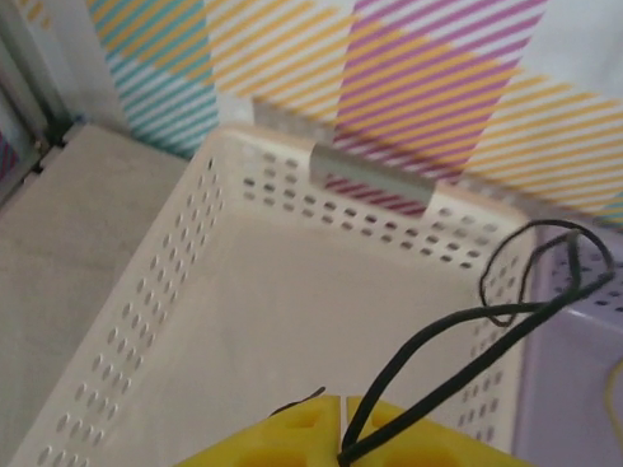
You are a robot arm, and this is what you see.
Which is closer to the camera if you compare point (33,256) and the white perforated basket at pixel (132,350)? It looks like the white perforated basket at pixel (132,350) is nearer.
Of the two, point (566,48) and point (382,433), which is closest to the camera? Pretty sure it's point (382,433).
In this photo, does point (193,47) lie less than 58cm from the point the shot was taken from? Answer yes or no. yes
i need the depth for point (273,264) Somewhere near 35.7cm.
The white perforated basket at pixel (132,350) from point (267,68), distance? roughly 18.5cm
